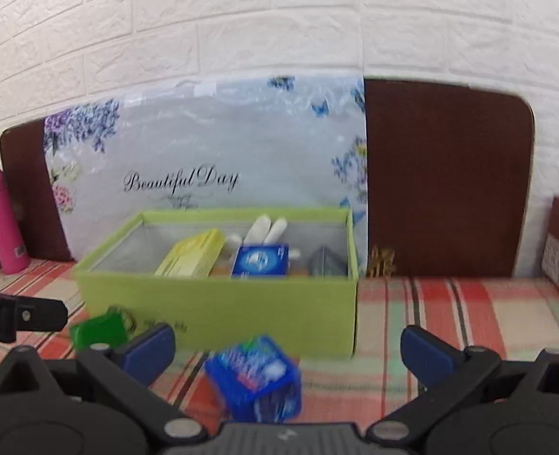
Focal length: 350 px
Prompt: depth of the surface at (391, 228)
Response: 416 millimetres

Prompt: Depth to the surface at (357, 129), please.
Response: 382 millimetres

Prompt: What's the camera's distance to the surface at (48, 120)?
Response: 464 millimetres

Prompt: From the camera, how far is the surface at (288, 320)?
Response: 294 millimetres

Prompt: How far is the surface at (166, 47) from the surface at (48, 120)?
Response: 237 millimetres

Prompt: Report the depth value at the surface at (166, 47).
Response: 410 millimetres

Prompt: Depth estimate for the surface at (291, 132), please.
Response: 398 millimetres

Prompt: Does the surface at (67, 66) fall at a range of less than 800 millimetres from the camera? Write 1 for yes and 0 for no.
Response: 1

